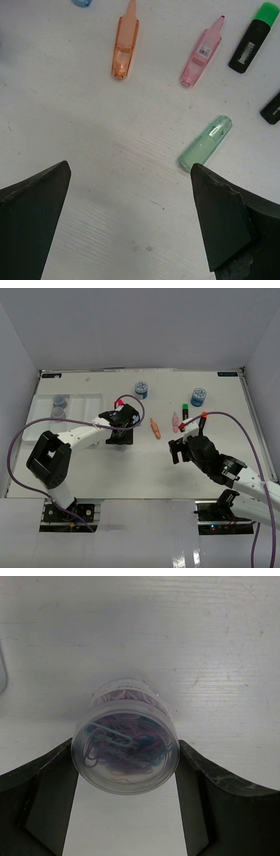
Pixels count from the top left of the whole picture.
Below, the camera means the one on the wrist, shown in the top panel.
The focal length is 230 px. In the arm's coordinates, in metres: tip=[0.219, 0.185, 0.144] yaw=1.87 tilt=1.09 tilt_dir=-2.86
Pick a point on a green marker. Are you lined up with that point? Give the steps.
Green marker: at (205, 143)
Spot straight below the gripper: (130, 178)
Offset right in the picture: about 0.090 m
Offset up in the picture: about 0.041 m
Picture right, in the arm's axes = (cos(yaw), sin(yaw)) = (cos(1.87), sin(1.87)) = (-0.295, 0.956)
Picture up, in the arm's axes = (-sin(yaw), cos(yaw)) = (-0.956, -0.295)
Move = offset right * picture right + offset up * picture up = 0.090 * (-0.295, 0.956) + 0.041 * (-0.956, -0.295) = (-0.066, 0.074) m
Goal = tip + move = (0.219, 0.185) + (-0.066, 0.074) = (0.153, 0.259) m
Distance to move = sqrt((-0.066)^2 + 0.074^2) = 0.099 m
Lined up (within 0.02 m)? 0.099 >= 0.02, so no
